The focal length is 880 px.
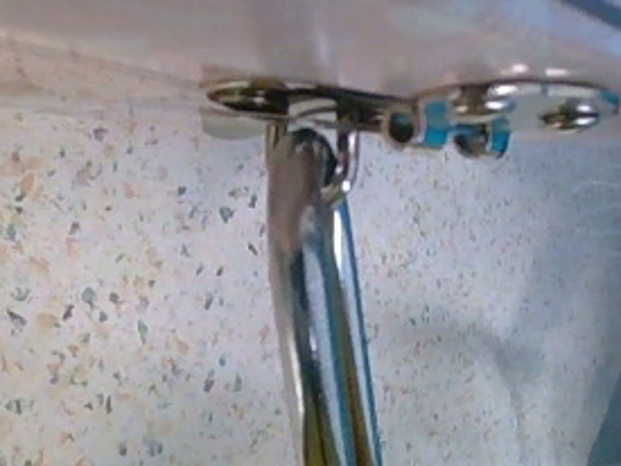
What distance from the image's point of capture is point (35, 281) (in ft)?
0.466

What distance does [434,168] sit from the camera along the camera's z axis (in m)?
0.274

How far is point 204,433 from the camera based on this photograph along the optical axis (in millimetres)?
179

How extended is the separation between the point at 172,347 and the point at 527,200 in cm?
22.3

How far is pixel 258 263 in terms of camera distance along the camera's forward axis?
0.638ft

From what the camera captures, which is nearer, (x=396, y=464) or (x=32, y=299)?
(x=32, y=299)

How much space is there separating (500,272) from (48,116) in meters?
0.223

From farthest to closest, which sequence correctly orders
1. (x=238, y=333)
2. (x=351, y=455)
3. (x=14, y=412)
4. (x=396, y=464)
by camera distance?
(x=396, y=464) → (x=238, y=333) → (x=14, y=412) → (x=351, y=455)

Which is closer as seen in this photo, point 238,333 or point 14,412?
point 14,412

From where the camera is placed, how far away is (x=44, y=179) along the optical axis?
14.3 cm

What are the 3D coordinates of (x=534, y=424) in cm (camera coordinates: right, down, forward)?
(9.7, 8.2, 37.4)

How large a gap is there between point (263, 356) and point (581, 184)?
284 millimetres

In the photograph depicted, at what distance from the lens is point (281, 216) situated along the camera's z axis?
66 millimetres

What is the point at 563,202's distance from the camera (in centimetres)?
40.5

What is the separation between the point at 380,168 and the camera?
0.799ft

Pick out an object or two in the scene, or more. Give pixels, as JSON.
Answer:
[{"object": "silver shackle", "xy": [330, 338]}]

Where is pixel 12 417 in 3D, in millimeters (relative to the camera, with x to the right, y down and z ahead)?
(-46, 28, 139)
